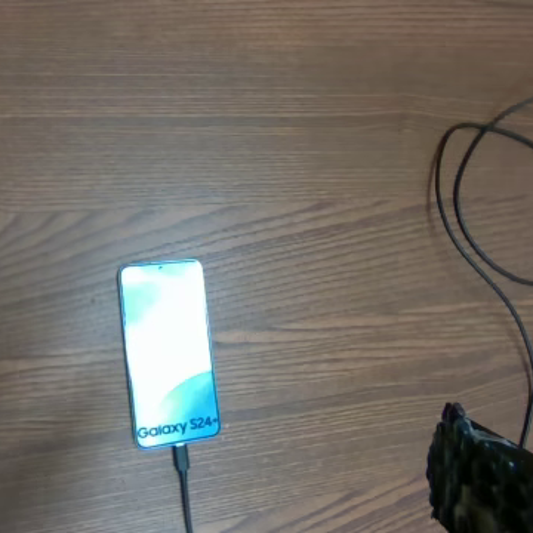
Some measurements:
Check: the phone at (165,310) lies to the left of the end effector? Yes.
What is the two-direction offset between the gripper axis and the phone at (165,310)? Left: 4.0 centimeters; down: 15.0 centimeters.
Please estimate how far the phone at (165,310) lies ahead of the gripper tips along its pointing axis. 29.7 centimeters.
